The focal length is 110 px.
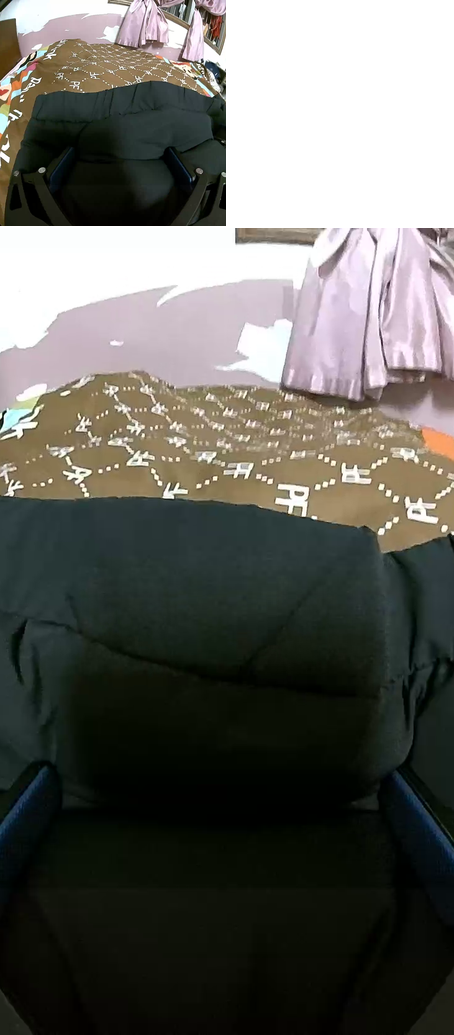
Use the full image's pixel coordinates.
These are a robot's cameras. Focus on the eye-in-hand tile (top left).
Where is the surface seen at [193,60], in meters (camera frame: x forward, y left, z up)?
(0.868, -0.929, 0.639)

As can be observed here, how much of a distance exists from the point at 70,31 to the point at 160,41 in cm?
80.7

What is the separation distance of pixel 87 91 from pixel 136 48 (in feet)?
2.838

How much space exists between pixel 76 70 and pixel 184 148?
0.329 metres

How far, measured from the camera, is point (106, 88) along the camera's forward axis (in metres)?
0.259

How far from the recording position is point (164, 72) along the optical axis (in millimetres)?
394

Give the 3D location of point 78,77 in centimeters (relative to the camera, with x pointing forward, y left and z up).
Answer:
(26.6, 9.3, 9.5)

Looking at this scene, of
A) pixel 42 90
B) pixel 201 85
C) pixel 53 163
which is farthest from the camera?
pixel 201 85

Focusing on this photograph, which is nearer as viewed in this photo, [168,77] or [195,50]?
[168,77]

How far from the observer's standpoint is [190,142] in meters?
0.115

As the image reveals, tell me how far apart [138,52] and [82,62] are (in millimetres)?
547

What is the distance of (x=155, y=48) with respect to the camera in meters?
0.871

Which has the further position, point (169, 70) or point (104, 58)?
point (104, 58)

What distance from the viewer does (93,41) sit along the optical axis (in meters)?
0.780

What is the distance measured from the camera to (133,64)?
45.8cm

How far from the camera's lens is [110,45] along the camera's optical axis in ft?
2.326

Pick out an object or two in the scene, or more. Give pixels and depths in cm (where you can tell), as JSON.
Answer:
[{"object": "brown patterned cover", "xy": [101, 69], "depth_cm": 31.9}, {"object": "large dark padded garment", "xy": [136, 121]}]

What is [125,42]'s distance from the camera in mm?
769
